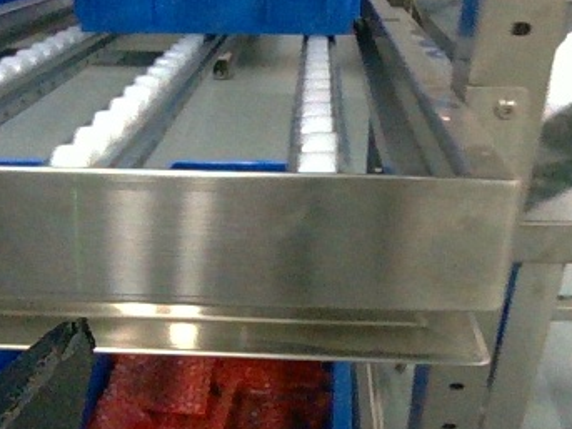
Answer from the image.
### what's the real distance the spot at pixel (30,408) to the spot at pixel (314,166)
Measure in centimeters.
29.9 cm

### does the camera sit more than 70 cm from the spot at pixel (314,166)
no

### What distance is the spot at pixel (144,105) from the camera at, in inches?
20.2 in

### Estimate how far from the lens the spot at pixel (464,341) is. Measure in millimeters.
333 mm

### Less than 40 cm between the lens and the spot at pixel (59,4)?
no

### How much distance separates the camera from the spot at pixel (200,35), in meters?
0.757 m

